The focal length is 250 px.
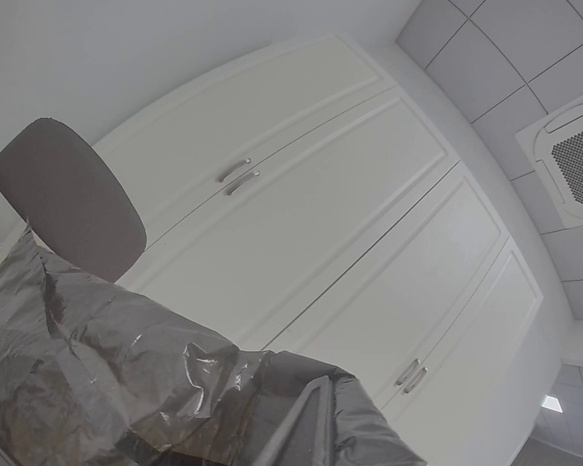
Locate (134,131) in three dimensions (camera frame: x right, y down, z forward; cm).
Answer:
(-48.8, -31.7, 68.6)

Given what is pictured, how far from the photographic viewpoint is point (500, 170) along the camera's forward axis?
1.615 metres

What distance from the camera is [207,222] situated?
2.158ft

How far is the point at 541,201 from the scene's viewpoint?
54.79 inches

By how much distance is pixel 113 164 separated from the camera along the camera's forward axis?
65.6cm

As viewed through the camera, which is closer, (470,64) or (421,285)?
(421,285)

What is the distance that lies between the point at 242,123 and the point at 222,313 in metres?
0.550

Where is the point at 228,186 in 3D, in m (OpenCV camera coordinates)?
(-0.176, -0.130, 0.684)

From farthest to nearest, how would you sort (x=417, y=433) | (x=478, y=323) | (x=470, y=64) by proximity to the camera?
(x=470, y=64) → (x=478, y=323) → (x=417, y=433)

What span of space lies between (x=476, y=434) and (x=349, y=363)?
163.9 centimetres

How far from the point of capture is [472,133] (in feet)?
5.392

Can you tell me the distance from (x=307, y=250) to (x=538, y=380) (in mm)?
2493

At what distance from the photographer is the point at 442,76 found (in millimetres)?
1612

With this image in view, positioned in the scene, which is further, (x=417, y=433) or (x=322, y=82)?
(x=322, y=82)

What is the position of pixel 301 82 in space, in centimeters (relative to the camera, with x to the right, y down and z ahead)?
(2.3, -52.6, 79.7)

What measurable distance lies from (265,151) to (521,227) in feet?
7.084

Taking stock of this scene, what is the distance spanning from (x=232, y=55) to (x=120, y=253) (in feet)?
2.497

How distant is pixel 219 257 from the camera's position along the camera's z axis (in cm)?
64.3

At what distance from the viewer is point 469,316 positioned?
0.697 metres

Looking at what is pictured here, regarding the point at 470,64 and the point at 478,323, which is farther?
the point at 470,64

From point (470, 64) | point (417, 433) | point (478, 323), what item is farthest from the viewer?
point (470, 64)

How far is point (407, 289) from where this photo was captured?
2.257 ft

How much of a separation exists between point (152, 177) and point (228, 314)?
0.438 meters
